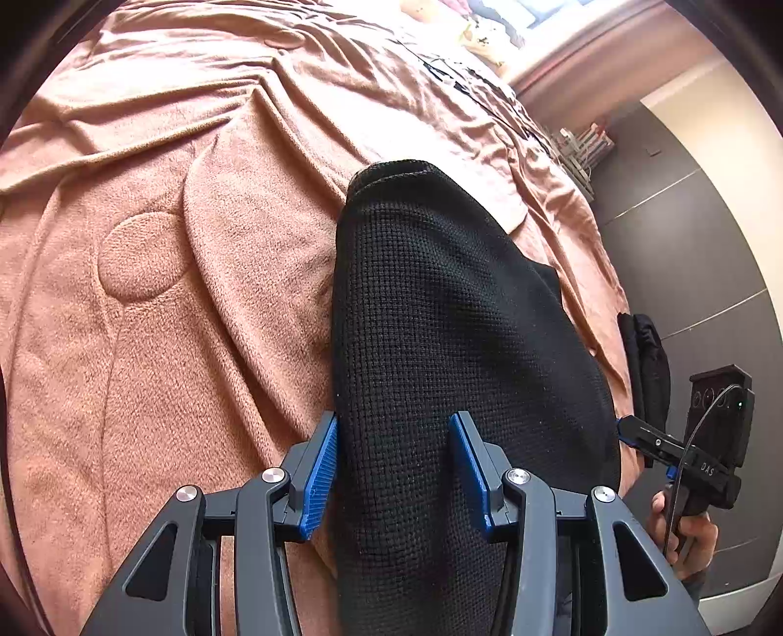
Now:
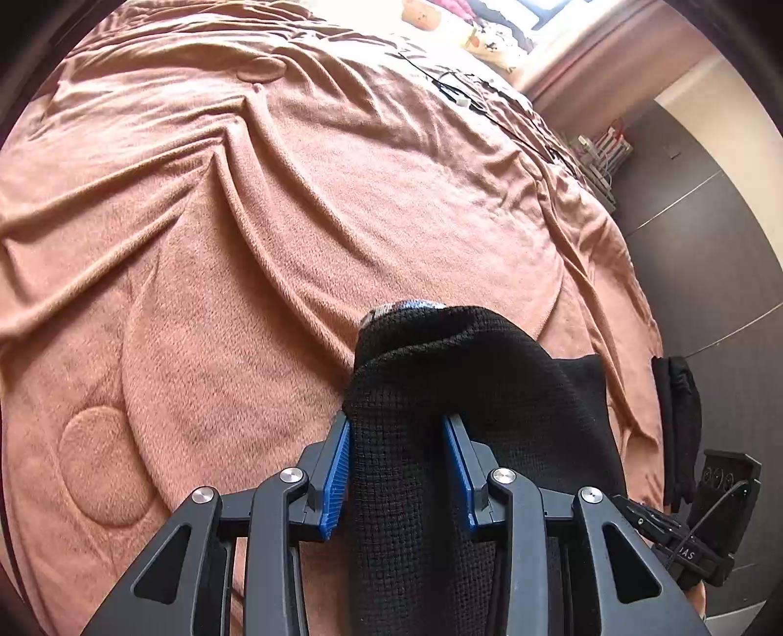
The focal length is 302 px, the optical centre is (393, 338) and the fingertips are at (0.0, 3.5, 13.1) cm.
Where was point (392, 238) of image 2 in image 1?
[384, 155]
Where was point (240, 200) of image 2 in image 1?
[280, 114]
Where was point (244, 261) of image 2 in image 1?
[281, 148]
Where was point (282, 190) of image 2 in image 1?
[306, 117]
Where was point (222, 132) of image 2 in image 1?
[258, 77]
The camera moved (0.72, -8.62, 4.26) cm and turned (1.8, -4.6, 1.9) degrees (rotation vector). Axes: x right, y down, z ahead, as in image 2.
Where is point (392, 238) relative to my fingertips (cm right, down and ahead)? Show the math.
In image 1: (384, 155)
Lens distortion: too large to triangulate
Depth by eye: about 19.2 cm
Right of the camera: about -0.1 cm
Down from the camera: about -6.6 cm
Offset = (right, down, depth) - fingertips = (-0.1, -6.6, 19.2) - (0.0, 3.5, 13.1) = (-0.1, -10.1, 6.1) cm
Between the fingers? no
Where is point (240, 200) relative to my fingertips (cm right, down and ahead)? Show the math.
In image 1: (280, 114)
Lens distortion: too large to triangulate
Depth by eye: about 13.9 cm
Right of the camera: about -8.5 cm
Down from the camera: about -7.7 cm
Offset = (right, down, depth) - fingertips = (-8.5, -7.7, 13.9) - (0.0, 3.5, 13.1) = (-8.5, -11.2, 0.8) cm
Between the fingers? no
